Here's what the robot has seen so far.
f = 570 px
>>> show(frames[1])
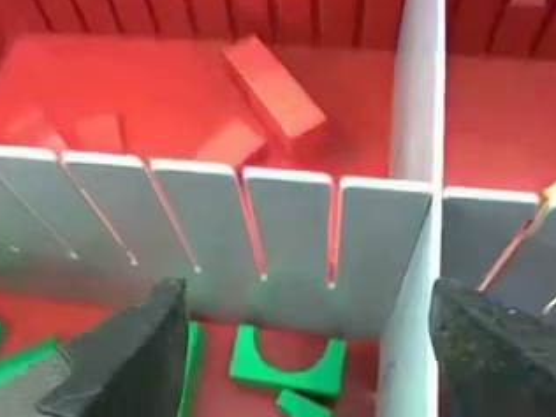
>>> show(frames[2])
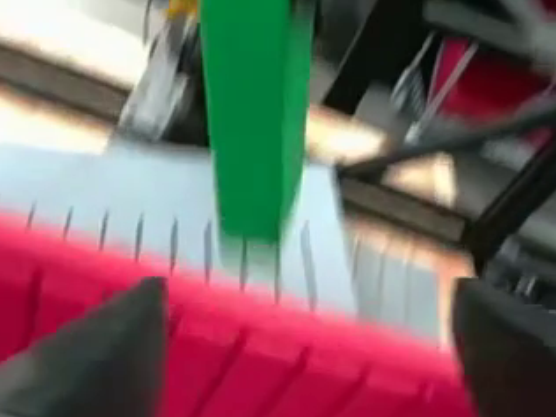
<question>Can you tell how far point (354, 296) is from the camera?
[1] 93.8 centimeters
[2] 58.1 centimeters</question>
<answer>2</answer>
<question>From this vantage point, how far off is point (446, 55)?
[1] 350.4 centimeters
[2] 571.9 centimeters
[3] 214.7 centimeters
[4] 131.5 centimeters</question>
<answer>3</answer>
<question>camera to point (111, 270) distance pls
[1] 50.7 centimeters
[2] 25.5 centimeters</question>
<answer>2</answer>
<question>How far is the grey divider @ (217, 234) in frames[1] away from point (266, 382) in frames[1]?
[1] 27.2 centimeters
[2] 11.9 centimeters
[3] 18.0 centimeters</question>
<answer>2</answer>
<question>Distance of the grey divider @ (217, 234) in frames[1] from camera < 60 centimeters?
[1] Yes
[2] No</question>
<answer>1</answer>
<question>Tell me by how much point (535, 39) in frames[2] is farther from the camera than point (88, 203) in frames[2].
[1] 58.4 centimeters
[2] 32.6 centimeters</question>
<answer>1</answer>
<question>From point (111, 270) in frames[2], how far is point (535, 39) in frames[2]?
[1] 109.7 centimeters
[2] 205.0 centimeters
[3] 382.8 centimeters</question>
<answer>1</answer>
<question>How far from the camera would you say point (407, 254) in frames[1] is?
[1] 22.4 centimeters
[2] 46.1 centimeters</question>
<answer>1</answer>
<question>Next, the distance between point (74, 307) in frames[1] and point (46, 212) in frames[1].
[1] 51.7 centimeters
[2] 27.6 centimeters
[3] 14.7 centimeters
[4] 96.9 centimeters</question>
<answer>3</answer>
